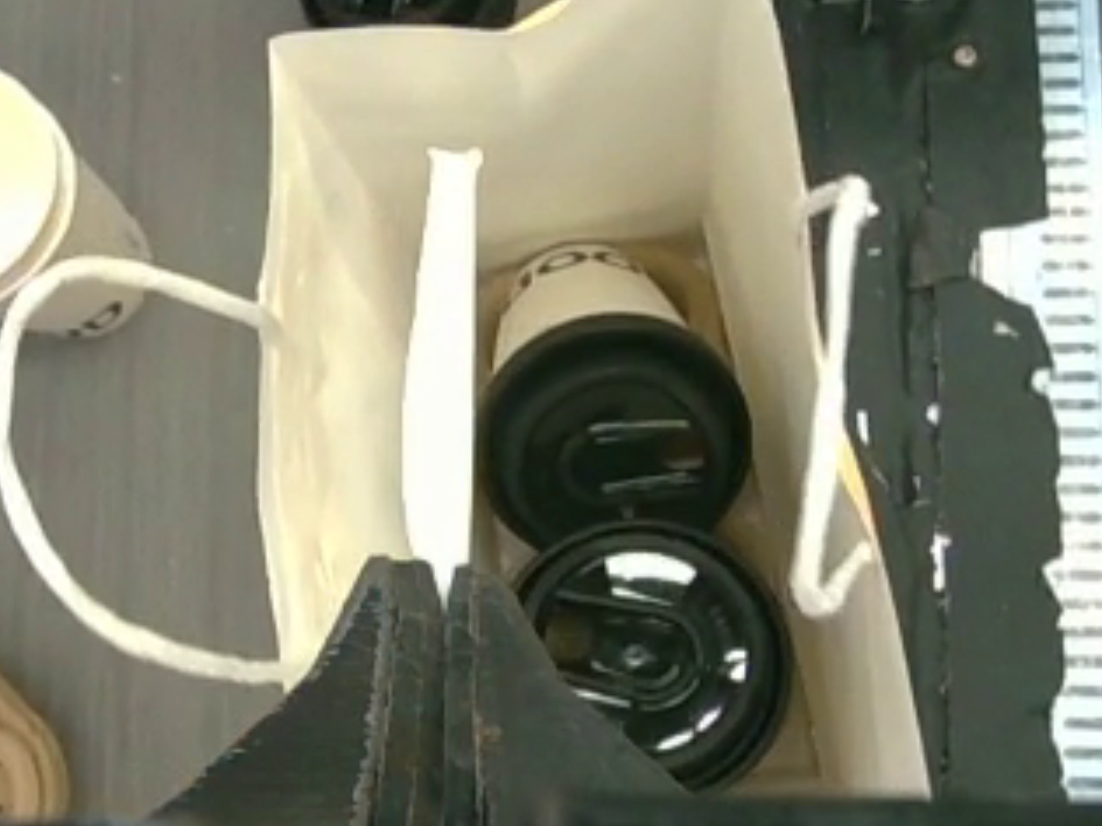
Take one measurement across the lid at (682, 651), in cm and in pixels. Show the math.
Physical span ≈ 8.0 cm
Endpoints: (572, 541), (772, 741)
Span in pixels = √((772 − 572)² + (741 − 541)²) = 283 px
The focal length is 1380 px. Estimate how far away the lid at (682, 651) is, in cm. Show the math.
Distance = focal length × physical span ÷ span in pixels = 1380 × 8.0 ÷ 283 = 39.0 cm
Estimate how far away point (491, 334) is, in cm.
52.1
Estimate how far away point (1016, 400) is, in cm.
53.5
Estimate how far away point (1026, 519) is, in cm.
52.8
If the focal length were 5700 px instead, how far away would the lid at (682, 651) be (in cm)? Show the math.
Distance = focal length × physical span ÷ span in pixels = 5700 × 8.0 ÷ 283 = 161.1 cm
